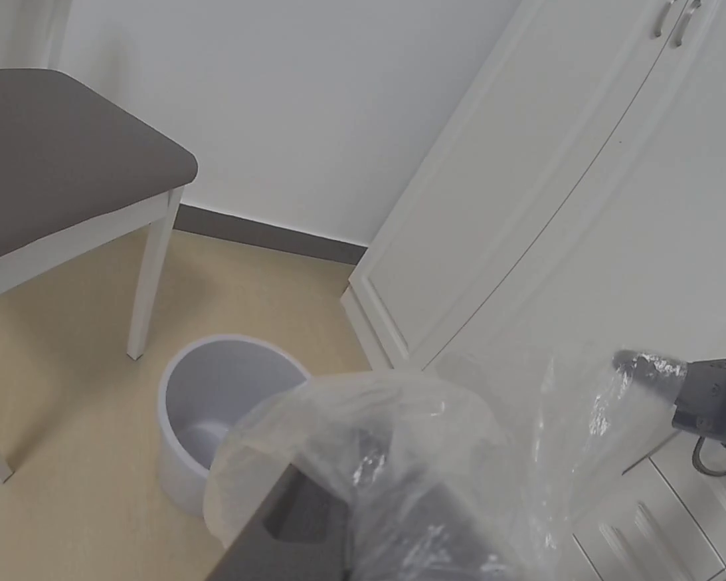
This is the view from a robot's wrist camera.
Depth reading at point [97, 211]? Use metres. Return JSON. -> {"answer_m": 0.271}
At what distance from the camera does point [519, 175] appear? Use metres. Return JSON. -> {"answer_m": 0.636}
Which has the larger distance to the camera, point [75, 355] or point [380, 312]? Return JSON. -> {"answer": "point [380, 312]"}
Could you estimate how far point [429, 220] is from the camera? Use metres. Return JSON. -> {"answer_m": 0.832}
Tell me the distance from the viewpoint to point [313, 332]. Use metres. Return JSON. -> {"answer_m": 0.956}
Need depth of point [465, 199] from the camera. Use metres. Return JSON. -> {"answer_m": 0.744}
